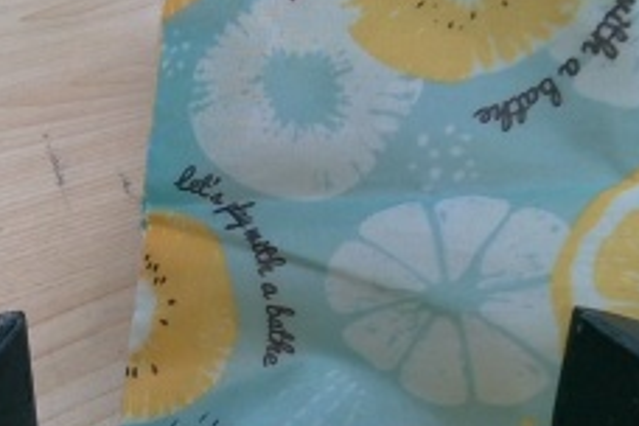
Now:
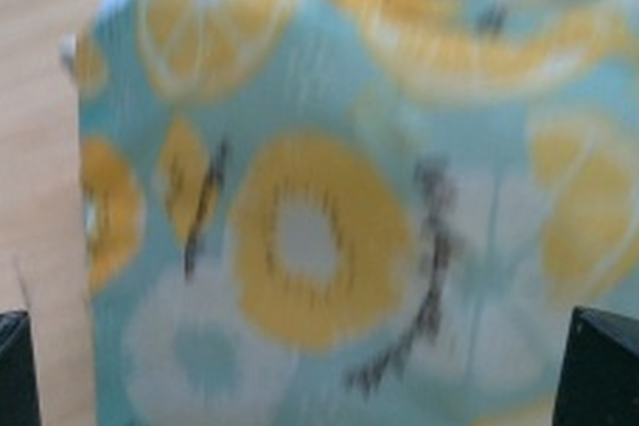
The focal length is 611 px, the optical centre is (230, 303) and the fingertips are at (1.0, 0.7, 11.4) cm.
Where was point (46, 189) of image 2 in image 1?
[81, 68]
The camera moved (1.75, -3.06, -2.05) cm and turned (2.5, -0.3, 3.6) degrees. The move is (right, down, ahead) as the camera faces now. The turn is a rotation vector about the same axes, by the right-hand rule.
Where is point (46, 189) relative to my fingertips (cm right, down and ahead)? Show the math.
In image 1: (81, 68)
Lens distortion: small
Corrected for the turn = (81, 68) rotated by (-2.5, 0.3, -3.6) degrees = (73, 108)
Disparity in y = 108 - 189 = -81 px
Pixels from centre = 108 - 303 = -195 px
Depth = (focal length * move down - pixels from centre * move ahead) / disparity = (611 * (-3.06) - (-195) * (-2.05)) / (-81) = (-1869.66 - 399.75) / (-81) = -2269.41 / (-81) = 28.0 cm
Right of the camera = (x - centre x) * depth / focal length = (46 - 230) * 28.0 / 611 = -8.4 cm
Down from the camera = (y - centre y) * depth / focal length = (189 - 303) * 28.0 / 611 = -5.2 cm
From the fingertips = (right, down, depth) - fingertips = (-8.4, -5.2, 28.0) - (1.0, 0.7, 11.4) = (-9.4, -5.9, 16.6) cm
Between the fingers? no
